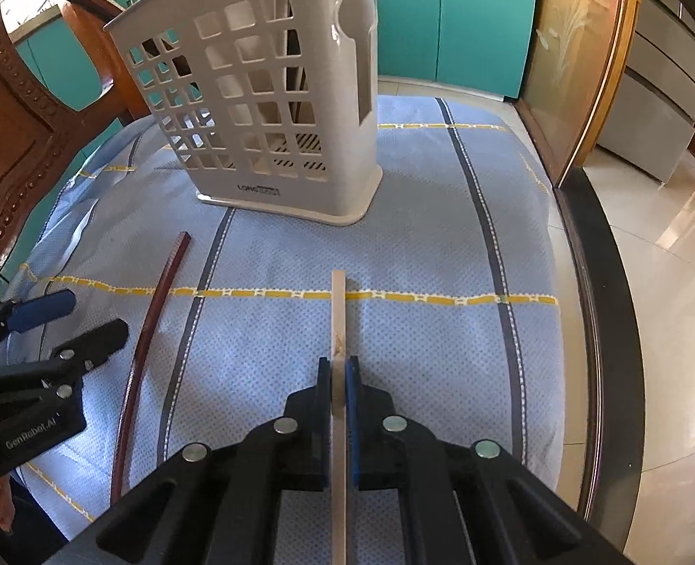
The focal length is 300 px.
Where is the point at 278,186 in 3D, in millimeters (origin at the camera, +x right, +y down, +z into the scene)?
(-41, -57, 168)

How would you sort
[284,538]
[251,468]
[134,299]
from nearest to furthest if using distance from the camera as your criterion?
[251,468], [284,538], [134,299]

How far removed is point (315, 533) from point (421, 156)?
23.4 centimetres

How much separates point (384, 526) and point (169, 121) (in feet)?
0.813

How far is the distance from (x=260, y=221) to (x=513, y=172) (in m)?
0.184

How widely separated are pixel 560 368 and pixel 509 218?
95mm

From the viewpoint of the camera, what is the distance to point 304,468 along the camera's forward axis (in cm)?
6.7

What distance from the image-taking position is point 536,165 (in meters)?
0.207

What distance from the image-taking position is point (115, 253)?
7.06 inches

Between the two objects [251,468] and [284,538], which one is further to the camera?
[284,538]

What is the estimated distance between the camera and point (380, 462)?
7.0 cm

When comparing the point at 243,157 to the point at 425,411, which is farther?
the point at 243,157

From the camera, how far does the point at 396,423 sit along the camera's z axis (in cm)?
8.1

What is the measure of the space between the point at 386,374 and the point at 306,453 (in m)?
0.061

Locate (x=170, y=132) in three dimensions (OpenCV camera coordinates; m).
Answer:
(-0.113, -0.097, 0.150)

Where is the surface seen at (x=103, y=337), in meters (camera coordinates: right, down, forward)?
(-0.127, 0.027, 0.116)

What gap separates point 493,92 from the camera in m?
1.128

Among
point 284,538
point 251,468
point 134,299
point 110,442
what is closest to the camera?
point 251,468

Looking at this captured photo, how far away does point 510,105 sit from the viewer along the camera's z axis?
1146 mm

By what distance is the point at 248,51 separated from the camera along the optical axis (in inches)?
3.68

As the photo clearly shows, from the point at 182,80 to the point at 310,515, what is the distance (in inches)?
8.40

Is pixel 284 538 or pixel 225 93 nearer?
pixel 284 538

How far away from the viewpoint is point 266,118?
0.420 feet
